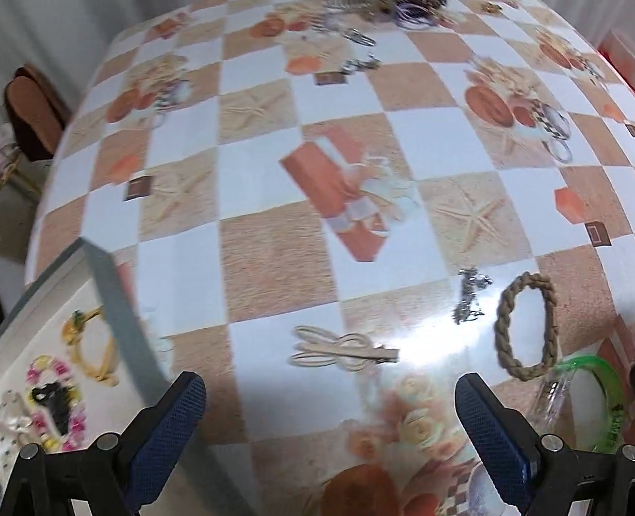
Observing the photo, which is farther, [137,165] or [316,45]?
[316,45]

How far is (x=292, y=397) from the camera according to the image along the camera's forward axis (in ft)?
0.501

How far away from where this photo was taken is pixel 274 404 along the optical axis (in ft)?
0.498

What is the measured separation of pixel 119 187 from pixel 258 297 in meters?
0.156

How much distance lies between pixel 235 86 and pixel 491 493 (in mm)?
351

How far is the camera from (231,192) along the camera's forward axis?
20.2cm

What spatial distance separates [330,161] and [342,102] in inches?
2.39

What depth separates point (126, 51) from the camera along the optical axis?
0.319 m

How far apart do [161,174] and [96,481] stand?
0.216m

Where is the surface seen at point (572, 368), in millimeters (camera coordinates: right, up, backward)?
(154, -63, -137)

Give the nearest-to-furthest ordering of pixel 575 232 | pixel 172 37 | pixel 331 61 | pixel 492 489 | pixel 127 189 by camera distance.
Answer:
pixel 492 489 → pixel 575 232 → pixel 127 189 → pixel 331 61 → pixel 172 37

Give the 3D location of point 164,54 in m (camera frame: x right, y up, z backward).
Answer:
(-0.184, 0.248, -0.293)

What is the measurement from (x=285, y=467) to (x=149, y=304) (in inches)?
4.94

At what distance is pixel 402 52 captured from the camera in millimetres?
249

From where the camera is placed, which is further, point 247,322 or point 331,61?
point 331,61

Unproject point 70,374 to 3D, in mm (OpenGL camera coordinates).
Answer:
(-169, -74, -157)

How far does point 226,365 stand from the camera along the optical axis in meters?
0.161

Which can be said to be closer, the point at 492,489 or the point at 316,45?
the point at 492,489

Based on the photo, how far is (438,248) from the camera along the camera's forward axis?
17.5 centimetres

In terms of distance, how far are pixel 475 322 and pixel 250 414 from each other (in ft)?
0.432

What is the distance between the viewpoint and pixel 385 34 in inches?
10.37

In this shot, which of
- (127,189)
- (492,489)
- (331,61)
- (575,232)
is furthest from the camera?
(331,61)

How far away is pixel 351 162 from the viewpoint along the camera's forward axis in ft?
0.662
